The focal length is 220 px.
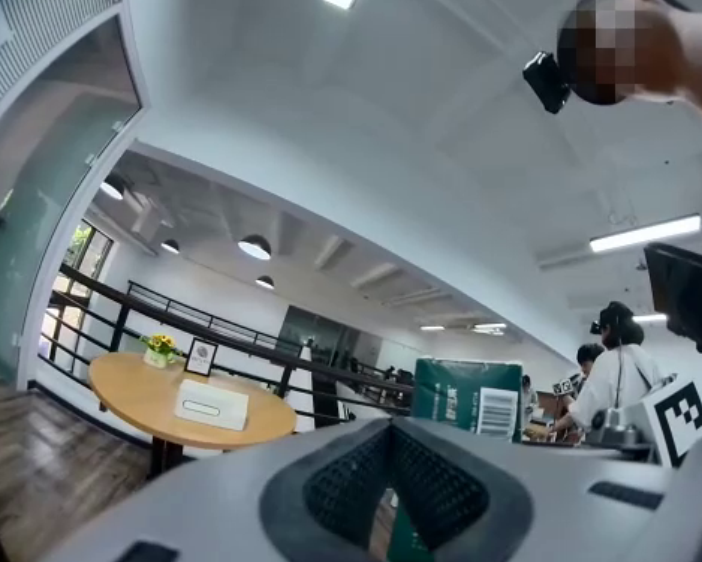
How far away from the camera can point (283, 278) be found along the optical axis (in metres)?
6.711

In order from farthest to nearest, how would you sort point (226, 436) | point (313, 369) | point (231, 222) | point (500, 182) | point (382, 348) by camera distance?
point (382, 348), point (231, 222), point (500, 182), point (313, 369), point (226, 436)

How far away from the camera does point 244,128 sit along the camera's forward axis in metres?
1.773

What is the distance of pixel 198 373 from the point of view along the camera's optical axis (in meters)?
1.092

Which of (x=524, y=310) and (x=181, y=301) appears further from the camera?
(x=181, y=301)

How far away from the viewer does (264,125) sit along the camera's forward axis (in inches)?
72.69

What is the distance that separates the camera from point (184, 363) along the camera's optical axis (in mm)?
1176

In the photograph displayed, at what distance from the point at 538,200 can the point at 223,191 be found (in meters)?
5.451

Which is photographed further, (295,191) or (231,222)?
(231,222)

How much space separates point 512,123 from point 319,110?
1970 mm

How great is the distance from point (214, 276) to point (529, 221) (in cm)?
733.1

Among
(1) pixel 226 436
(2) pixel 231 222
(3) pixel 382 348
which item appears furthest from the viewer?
(3) pixel 382 348

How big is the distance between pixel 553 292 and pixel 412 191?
3291 mm

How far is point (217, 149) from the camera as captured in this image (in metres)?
1.643

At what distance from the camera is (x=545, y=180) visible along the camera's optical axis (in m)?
2.000

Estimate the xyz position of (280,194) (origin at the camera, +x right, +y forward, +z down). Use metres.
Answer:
(-0.557, 1.738, -0.681)

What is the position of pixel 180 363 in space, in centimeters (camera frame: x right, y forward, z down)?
(-101.9, 114.3, 44.9)

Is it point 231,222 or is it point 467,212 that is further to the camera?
point 231,222

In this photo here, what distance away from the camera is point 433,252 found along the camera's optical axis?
2.157 metres

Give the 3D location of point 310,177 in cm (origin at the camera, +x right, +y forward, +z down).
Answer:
(-35.5, 187.5, -87.7)

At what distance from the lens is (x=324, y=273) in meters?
7.108

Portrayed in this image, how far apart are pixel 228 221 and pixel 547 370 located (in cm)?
861.1

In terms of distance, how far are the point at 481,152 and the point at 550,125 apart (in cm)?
80.9
